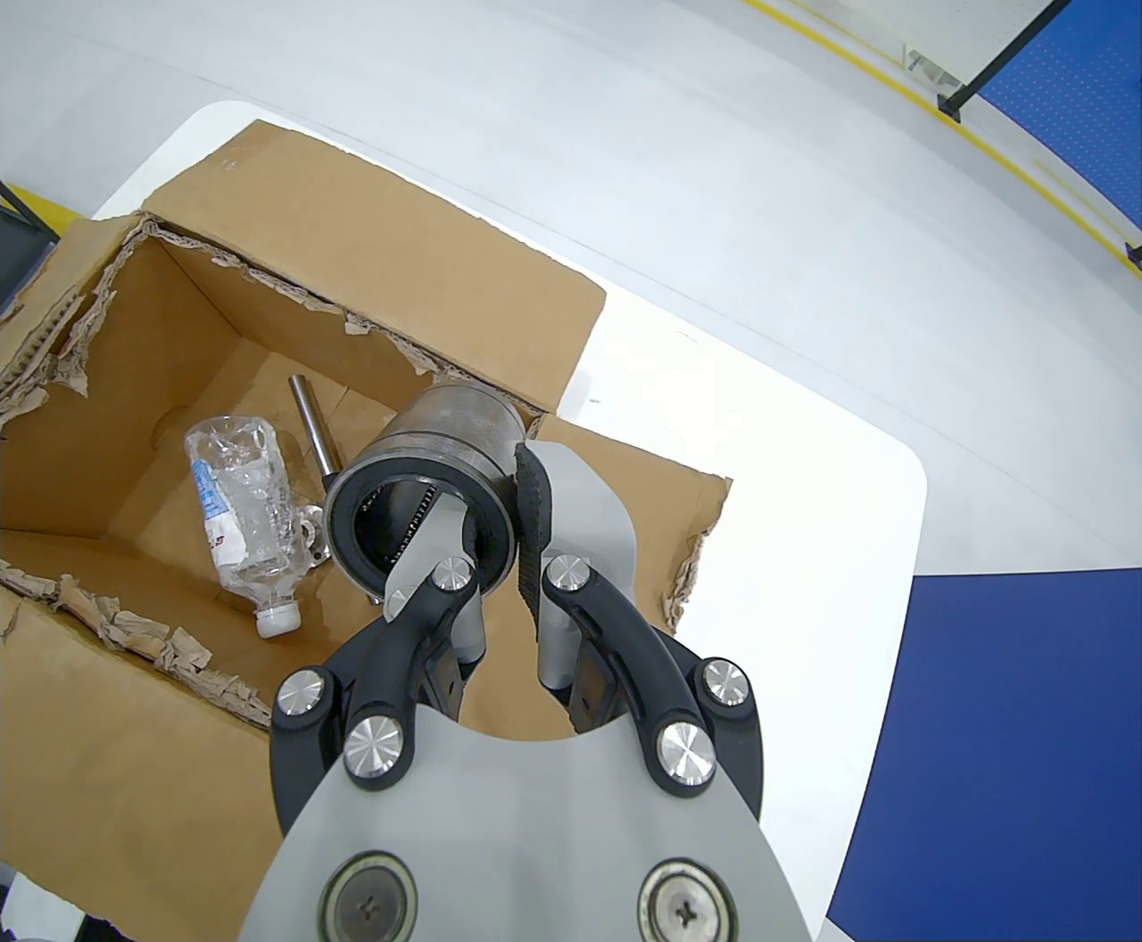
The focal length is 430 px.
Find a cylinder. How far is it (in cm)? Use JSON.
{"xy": [446, 447], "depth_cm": 11.4}
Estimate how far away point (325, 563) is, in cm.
37.7
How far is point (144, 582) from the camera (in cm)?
30.5
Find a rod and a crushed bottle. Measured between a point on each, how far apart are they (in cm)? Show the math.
Rod: at (310, 418), depth: about 39.2 cm
Crushed bottle: at (237, 499), depth: about 33.4 cm
Gap across the image: about 7.2 cm
Depth gap = 39.2 - 33.4 = 5.8 cm
Straight-line distance = sqrt(gap across the image^2 + depth gap^2) = sqrt(7.2^2 + 5.8^2) = 9.2 cm
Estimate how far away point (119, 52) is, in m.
1.188
